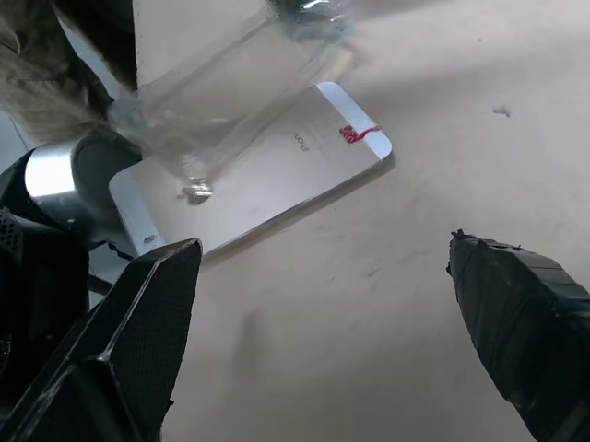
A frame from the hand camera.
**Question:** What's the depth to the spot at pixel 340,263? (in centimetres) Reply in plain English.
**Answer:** Maybe 14 centimetres.

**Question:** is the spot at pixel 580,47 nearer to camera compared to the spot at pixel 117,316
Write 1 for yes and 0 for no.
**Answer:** 0

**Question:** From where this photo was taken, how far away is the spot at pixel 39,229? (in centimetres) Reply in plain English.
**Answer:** 24 centimetres from the camera.

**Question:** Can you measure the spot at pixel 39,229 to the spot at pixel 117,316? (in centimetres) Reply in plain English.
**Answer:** Roughly 23 centimetres in a straight line.

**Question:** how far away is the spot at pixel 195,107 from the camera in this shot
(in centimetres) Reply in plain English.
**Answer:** Roughly 18 centimetres.

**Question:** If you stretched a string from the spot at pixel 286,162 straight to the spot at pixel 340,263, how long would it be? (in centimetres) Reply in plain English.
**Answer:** Roughly 5 centimetres.

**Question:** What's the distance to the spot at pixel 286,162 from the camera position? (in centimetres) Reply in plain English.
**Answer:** 17 centimetres from the camera.

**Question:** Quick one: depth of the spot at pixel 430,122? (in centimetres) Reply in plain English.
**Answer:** Around 18 centimetres.

